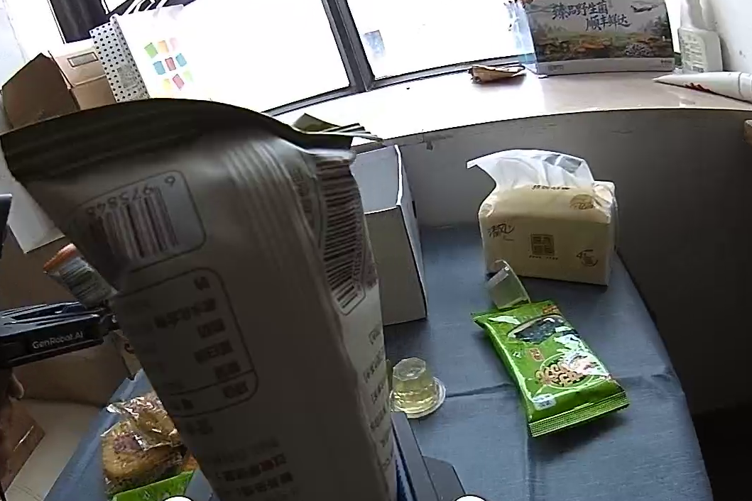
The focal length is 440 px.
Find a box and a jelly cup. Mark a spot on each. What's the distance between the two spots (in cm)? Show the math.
Box: at (392, 242), depth ~ 37.5 cm
Jelly cup: at (417, 387), depth ~ 32.4 cm
Gap across the image ~ 11.9 cm
Depth gap = 37.5 - 32.4 = 5.1 cm
Distance = sqrt(gap across the image**2 + depth gap**2) = sqrt(11.9**2 + 5.1**2) = 12.9 cm
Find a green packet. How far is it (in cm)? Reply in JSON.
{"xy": [555, 370], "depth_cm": 28.8}
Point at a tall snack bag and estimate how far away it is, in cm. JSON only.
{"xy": [257, 355], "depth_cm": 6.1}
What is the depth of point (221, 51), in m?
1.032
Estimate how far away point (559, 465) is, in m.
0.245
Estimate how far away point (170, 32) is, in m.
0.889
